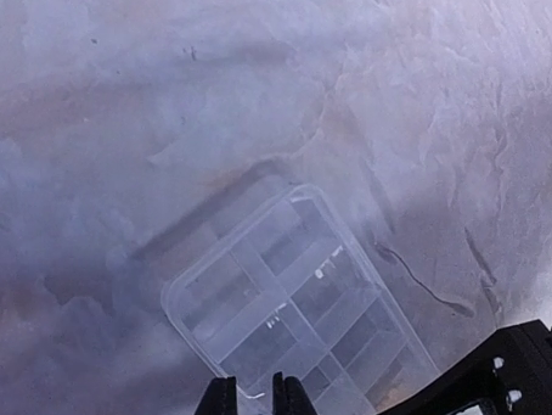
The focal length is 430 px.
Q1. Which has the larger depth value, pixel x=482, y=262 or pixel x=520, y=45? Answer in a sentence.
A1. That would be pixel x=520, y=45.

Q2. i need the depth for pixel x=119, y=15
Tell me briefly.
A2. 13.8 centimetres from the camera.

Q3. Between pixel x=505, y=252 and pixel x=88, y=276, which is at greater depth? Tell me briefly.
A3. Farther: pixel x=505, y=252

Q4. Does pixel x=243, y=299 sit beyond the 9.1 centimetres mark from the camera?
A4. Yep.

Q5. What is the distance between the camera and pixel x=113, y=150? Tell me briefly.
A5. 13.3 centimetres or so.

